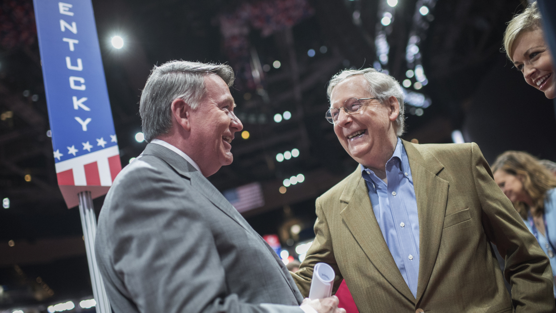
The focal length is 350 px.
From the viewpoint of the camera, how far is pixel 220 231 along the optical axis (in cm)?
107

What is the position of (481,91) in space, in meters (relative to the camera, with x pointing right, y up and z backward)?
(4.16, 1.33, -7.22)

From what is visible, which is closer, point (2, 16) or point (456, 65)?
point (2, 16)

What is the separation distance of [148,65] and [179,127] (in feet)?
14.1

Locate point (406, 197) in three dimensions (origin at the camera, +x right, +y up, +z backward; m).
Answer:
(0.62, -0.20, -1.69)

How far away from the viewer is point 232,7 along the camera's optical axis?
17.7ft

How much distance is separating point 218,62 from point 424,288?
5.14 meters

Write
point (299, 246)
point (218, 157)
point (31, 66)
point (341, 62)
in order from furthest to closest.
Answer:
point (299, 246), point (341, 62), point (31, 66), point (218, 157)

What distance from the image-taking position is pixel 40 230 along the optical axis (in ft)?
30.5

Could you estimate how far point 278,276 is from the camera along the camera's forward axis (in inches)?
45.1

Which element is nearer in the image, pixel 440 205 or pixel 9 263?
pixel 440 205

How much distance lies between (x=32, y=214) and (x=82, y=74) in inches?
343

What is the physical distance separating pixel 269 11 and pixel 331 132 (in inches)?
235

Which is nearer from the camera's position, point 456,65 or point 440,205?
point 440,205

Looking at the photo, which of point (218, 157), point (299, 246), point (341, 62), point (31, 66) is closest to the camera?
point (218, 157)

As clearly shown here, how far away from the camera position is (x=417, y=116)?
9.80 metres

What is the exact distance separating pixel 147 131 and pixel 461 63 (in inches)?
324

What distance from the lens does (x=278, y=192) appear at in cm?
1310

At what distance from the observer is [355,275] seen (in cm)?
163

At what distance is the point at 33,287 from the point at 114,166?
10.4m

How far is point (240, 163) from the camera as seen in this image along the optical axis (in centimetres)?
1107

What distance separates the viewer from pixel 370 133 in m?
1.81

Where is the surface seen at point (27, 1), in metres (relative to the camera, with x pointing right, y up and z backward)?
(-2.98, 1.85, -4.21)
